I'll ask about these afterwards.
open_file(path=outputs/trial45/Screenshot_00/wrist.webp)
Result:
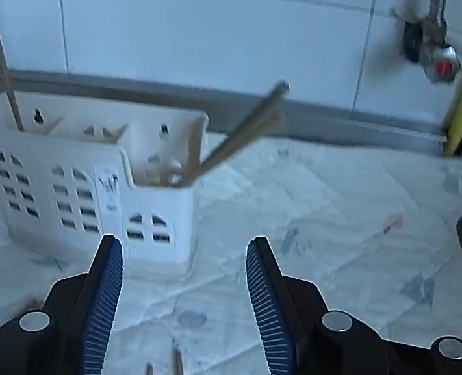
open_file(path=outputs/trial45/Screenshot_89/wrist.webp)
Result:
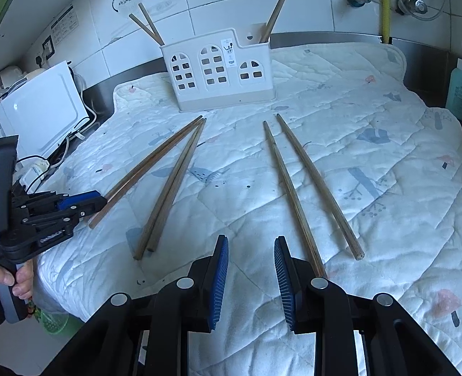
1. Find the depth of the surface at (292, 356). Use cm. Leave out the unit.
9.5
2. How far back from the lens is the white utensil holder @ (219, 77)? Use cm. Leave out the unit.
35.1
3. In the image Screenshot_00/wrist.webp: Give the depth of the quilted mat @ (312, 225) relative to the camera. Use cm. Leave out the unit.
43.0
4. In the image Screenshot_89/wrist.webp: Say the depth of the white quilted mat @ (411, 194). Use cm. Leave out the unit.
14.9
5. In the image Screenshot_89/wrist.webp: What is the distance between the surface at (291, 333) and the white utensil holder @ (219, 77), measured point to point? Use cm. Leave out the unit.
37.4
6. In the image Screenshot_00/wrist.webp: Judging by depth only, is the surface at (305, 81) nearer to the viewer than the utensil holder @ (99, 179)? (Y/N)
N.
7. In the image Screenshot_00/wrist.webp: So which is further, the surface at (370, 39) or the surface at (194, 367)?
surface at (370, 39)
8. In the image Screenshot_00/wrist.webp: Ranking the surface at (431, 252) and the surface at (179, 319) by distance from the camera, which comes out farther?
surface at (431, 252)
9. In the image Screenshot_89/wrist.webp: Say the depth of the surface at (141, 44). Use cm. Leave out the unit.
48.8
